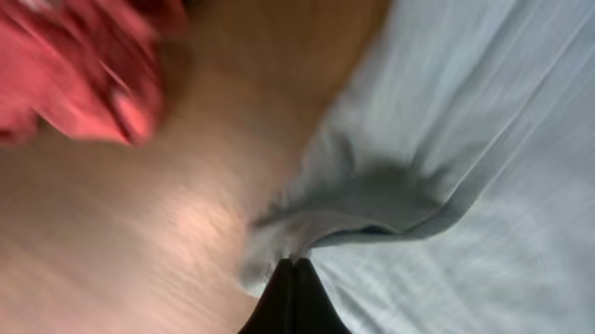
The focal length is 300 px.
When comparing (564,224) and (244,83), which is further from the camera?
(244,83)

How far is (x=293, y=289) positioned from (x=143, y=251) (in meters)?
0.201

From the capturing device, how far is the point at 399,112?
0.137 metres

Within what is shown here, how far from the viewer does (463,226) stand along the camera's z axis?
0.453ft

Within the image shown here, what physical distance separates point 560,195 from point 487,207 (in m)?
0.026

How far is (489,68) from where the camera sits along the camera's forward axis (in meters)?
0.120

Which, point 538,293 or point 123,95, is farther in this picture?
point 123,95

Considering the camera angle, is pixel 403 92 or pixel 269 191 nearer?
pixel 403 92

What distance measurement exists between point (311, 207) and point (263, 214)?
1.26 inches

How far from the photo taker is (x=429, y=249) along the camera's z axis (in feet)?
0.479

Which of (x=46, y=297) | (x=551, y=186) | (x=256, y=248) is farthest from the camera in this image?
(x=46, y=297)

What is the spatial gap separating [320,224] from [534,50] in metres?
0.119

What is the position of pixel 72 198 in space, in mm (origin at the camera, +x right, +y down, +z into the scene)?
(-189, 25, 250)

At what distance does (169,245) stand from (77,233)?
107 millimetres

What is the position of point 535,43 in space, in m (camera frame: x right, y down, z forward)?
(0.090, -0.047, 0.112)

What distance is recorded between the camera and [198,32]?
16.7 cm

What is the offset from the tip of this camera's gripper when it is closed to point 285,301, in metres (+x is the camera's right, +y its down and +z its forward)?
(-0.002, -0.004, -0.028)

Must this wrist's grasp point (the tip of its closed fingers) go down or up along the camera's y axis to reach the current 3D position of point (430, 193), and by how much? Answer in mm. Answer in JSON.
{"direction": "up", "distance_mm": 22}

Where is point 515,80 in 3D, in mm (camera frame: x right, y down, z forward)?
(86, -35, 117)

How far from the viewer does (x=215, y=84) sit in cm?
17.1

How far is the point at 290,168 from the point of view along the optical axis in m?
0.165

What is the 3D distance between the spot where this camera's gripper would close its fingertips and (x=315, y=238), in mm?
73

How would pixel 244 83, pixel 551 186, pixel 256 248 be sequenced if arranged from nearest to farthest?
1. pixel 551 186
2. pixel 244 83
3. pixel 256 248

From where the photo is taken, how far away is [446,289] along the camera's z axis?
0.148 meters

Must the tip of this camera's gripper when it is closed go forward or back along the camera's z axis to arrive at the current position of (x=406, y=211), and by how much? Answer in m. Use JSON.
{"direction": "forward", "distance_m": 0.050}

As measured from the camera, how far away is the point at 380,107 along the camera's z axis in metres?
0.140

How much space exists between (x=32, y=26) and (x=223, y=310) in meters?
0.195
